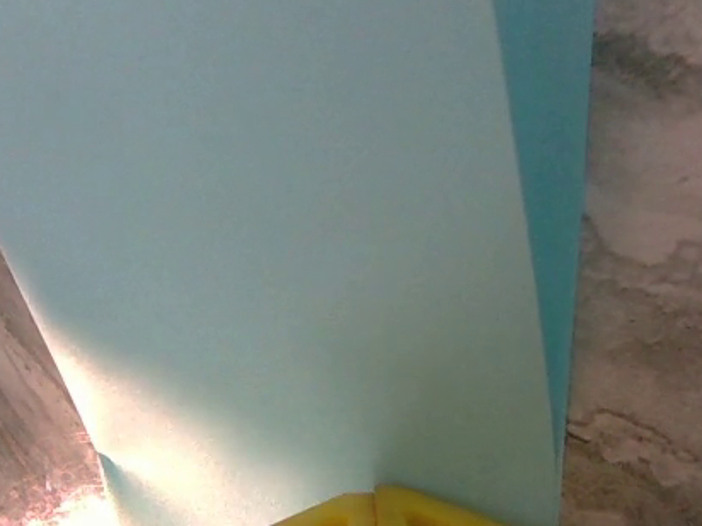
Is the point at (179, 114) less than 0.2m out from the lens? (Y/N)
Y.

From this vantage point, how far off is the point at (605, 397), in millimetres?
~69mm.

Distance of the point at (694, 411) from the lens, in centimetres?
~6.3cm.

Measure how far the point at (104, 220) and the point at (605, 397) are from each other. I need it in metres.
~0.086m.

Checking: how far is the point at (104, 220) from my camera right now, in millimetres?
~115mm.

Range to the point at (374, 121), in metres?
~0.076m.

